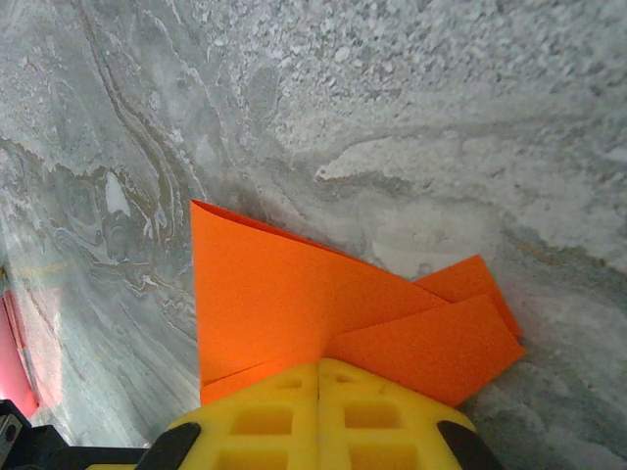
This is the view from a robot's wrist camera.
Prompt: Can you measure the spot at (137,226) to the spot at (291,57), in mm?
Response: 98 millimeters

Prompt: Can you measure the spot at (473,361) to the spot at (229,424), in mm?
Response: 44 millimeters

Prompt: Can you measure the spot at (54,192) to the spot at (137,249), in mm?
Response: 94 millimeters

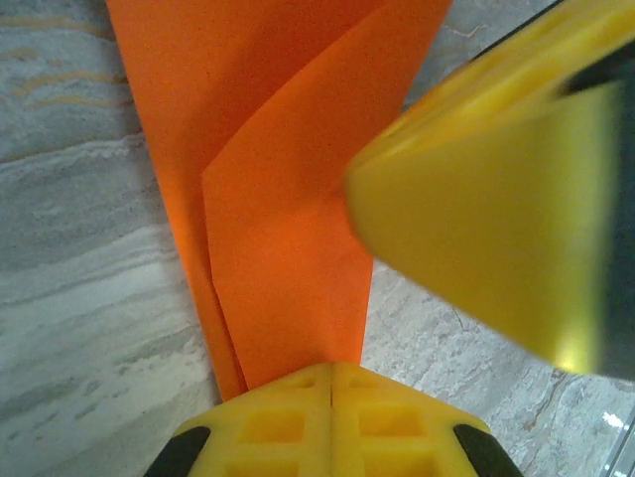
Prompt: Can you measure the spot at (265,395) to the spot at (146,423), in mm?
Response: 23 millimeters

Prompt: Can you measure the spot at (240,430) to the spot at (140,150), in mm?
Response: 51 millimeters

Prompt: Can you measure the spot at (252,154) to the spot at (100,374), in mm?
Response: 48 millimeters

